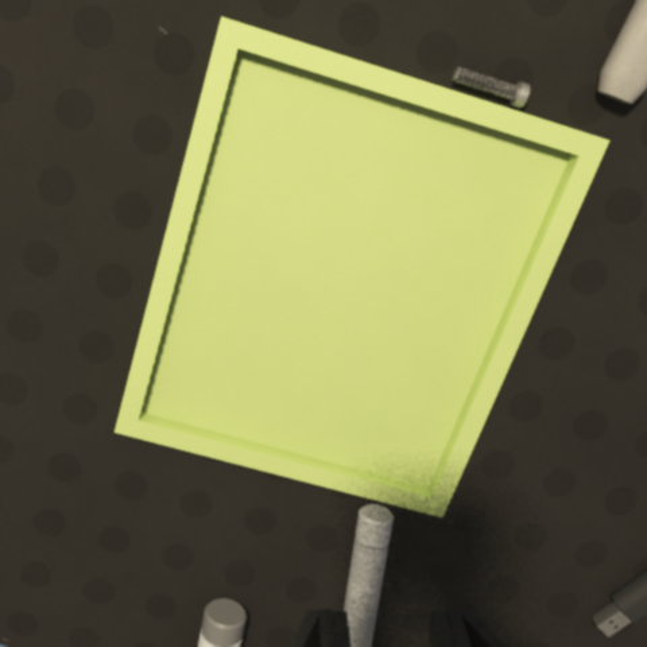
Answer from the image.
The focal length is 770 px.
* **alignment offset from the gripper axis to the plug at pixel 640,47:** Right 94 millimetres, up 83 millimetres.
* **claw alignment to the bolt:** Right 52 millimetres, up 71 millimetres.
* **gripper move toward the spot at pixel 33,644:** Left 123 millimetres, down 162 millimetres, forward 165 millimetres.
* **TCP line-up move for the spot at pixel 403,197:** Right 26 millimetres, up 34 millimetres.
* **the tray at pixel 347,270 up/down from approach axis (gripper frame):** Up 8 millimetres.
